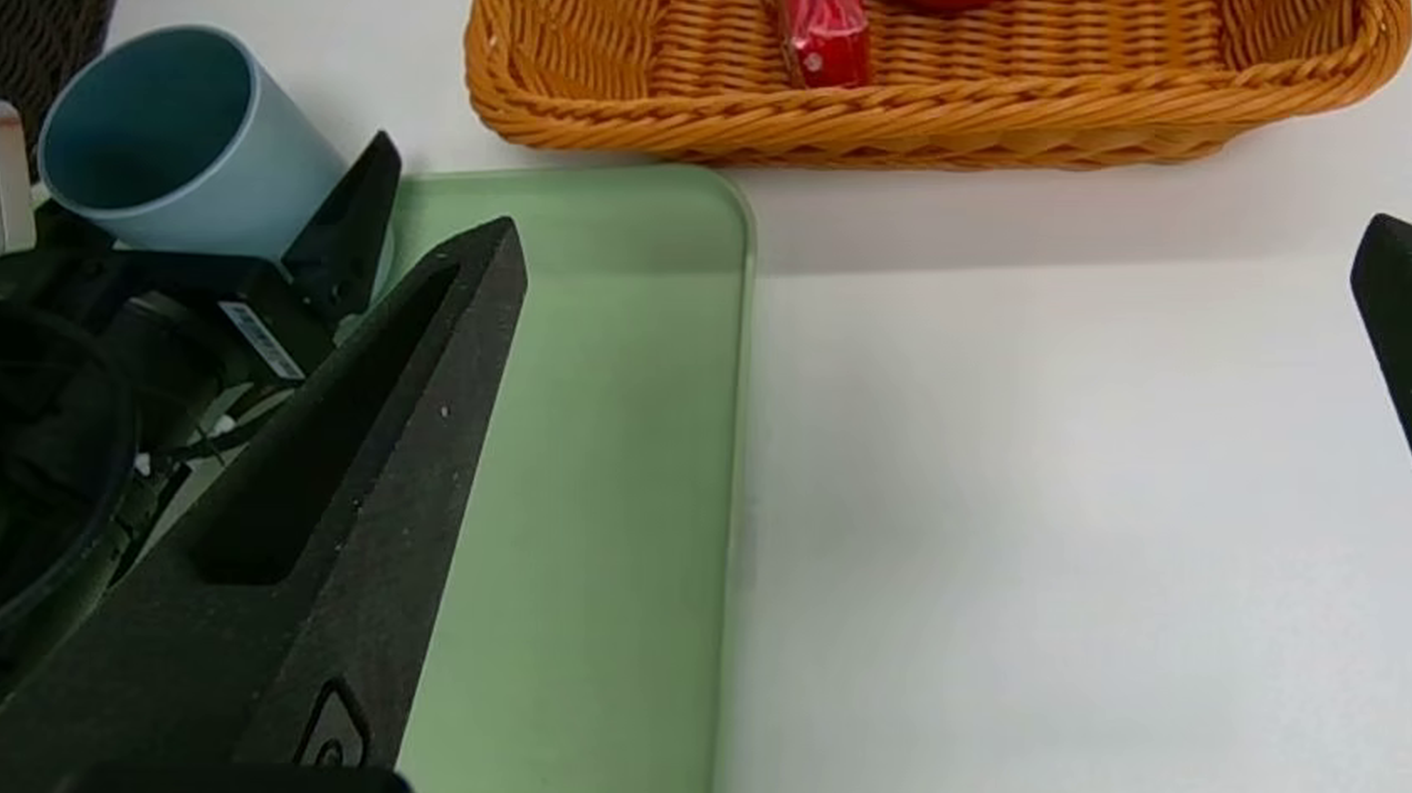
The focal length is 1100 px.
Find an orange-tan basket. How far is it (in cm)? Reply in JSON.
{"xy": [1202, 21], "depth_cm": 41.8}
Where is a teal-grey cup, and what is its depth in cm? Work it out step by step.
Position in the image: (140, 126)
Opposite edges: (81, 71), (297, 232)
Apparent span = √((297 - 81)² + (232 - 71)²) = 269 px
True span ≈ 8.1 cm
Distance = focal length · true span / apparent span = 1100 · 8.1 / 269 = 33.1 cm
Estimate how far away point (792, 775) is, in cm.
33.7
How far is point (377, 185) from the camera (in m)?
0.387
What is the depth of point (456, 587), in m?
0.373
